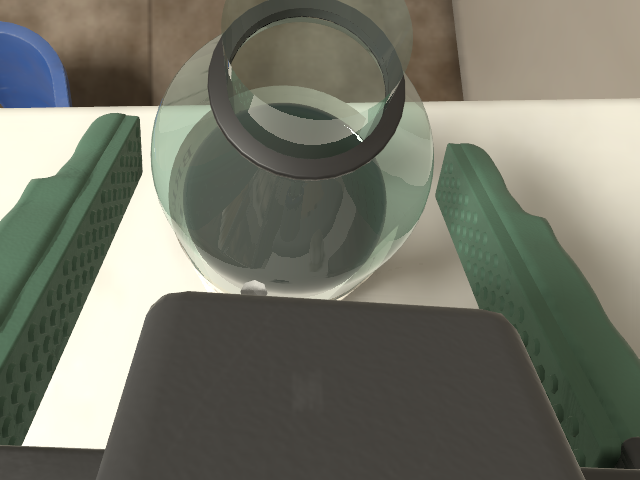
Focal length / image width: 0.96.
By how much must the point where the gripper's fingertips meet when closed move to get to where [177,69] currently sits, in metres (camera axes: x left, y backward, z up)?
(0.262, -0.995, 0.300)

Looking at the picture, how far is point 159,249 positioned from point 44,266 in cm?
14.1

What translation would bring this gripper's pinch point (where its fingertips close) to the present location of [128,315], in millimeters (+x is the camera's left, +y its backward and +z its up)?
(66, -69, -51)

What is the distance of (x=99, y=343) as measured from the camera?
232 mm

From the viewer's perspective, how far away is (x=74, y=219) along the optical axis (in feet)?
0.378

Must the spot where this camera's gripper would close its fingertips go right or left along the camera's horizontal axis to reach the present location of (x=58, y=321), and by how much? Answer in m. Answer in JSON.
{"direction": "left", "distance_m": 0.037}

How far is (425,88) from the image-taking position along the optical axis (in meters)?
1.208

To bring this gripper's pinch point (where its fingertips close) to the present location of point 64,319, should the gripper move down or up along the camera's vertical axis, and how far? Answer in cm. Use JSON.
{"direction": "down", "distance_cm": 3.6}

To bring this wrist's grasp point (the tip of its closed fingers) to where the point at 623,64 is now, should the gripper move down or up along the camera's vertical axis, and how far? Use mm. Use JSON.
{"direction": "up", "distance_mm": 178}

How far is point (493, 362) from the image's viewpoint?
47mm

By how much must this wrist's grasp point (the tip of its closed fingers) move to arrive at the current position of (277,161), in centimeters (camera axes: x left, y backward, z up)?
(0.0, 7.2, -1.0)

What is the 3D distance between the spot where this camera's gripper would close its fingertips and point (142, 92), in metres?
1.061

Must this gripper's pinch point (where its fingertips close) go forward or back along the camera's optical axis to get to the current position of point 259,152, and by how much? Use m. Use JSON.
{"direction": "back", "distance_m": 0.072}

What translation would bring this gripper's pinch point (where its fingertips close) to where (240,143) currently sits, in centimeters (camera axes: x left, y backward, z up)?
(0.5, 7.2, -0.7)

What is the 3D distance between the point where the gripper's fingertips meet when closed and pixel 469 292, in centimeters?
11.7

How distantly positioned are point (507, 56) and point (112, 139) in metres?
0.970

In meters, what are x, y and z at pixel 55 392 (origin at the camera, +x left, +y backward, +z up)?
(0.098, -0.227, -0.056)

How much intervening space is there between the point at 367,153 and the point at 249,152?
0.061 ft

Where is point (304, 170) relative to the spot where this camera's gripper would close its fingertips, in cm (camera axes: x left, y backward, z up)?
(-0.5, 7.2, -1.2)

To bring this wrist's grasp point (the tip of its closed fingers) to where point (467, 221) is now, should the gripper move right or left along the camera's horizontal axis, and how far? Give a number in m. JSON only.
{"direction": "right", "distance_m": 0.041}
